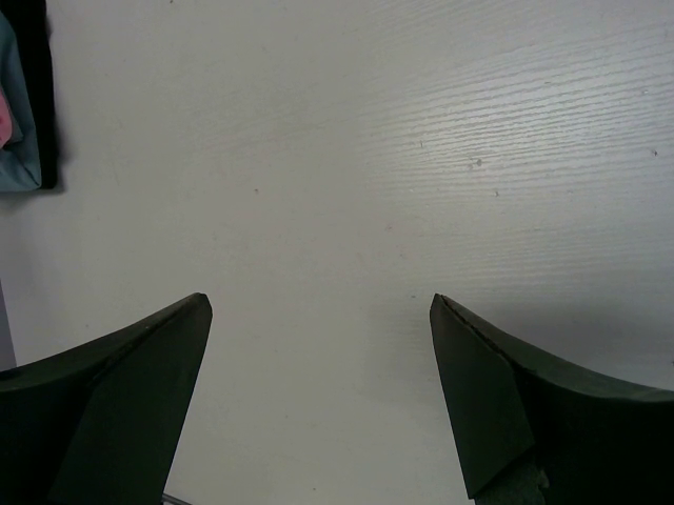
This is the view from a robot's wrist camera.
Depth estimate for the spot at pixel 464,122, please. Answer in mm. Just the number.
262
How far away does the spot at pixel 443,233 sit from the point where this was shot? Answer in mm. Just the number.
279
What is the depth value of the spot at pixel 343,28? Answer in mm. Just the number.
297
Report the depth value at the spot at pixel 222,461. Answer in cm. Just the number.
43.5
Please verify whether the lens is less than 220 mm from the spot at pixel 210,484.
No
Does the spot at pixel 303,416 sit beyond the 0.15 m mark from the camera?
Yes
